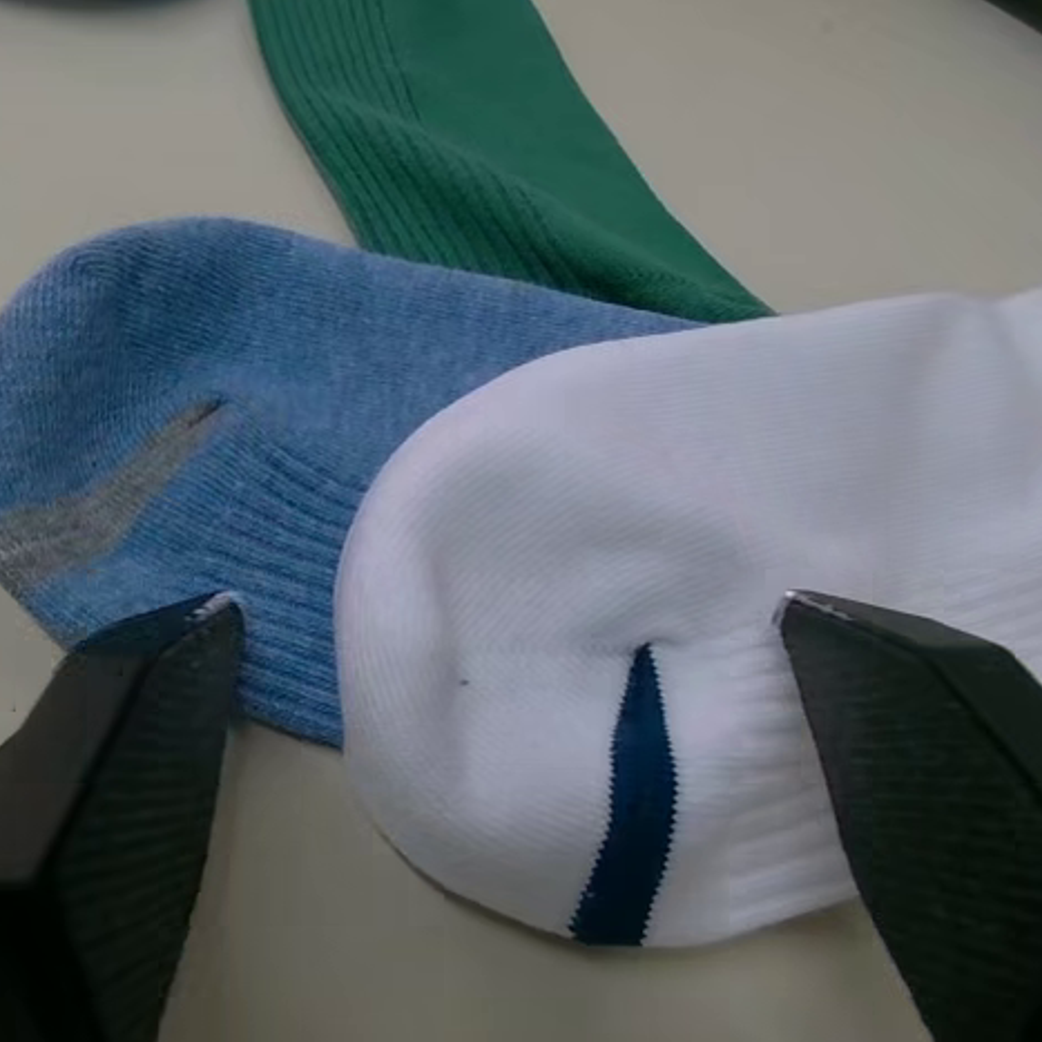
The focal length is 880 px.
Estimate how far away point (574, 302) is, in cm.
13.7
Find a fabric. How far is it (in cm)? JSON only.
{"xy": [581, 744], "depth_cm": 9.9}
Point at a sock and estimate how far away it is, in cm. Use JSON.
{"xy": [456, 141], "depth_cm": 18.1}
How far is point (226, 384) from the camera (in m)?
0.123
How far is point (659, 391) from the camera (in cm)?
12.0
